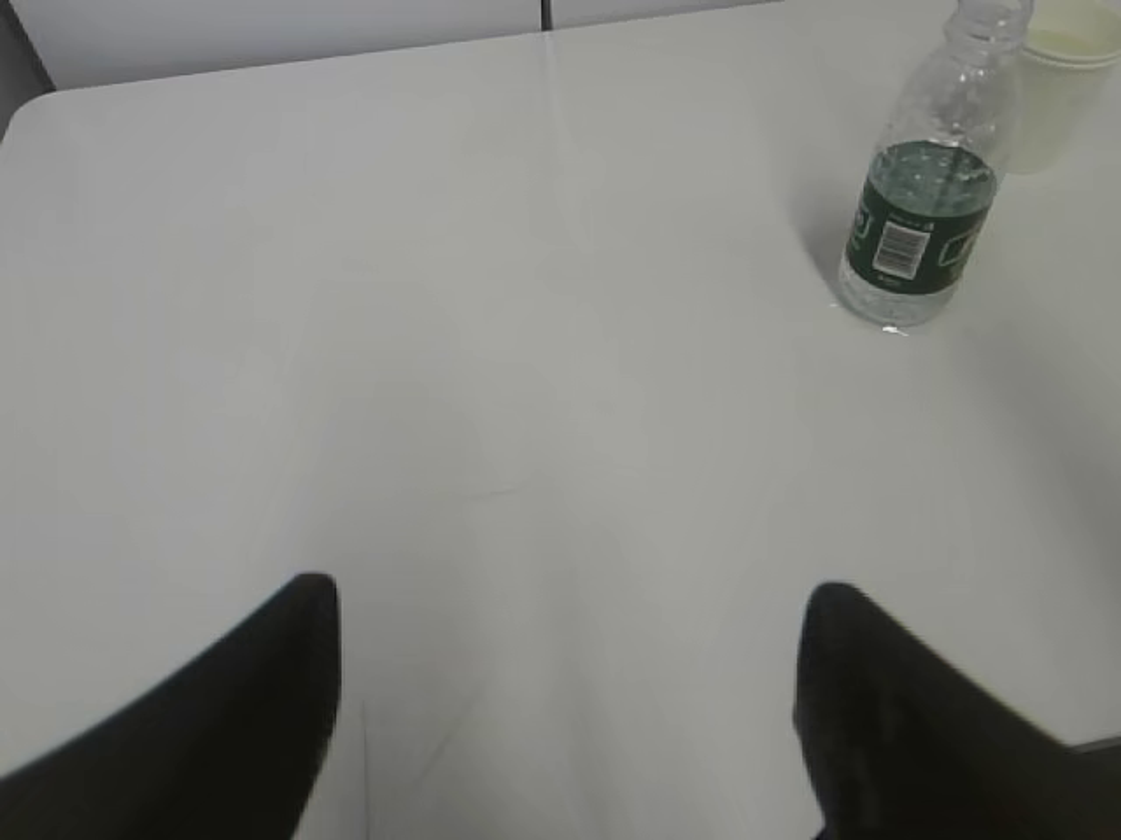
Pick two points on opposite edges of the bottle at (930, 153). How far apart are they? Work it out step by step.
Real span: about 5.9 cm
Opposite edges: (881, 135), (1001, 179)
Span in the image = sqrt((1001 - 881)^2 + (179 - 135)^2) = 128 px
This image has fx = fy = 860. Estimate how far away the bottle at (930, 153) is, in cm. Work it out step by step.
Distance from the camera = focal length * real span / span in the image = 860 * 5.9 / 128 = 39.6 cm
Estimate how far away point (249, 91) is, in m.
0.651
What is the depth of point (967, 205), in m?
0.413
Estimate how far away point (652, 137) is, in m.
0.599
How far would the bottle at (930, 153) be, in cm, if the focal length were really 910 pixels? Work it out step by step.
Distance from the camera = focal length * real span / span in the image = 910 * 5.9 / 128 = 41.9 cm
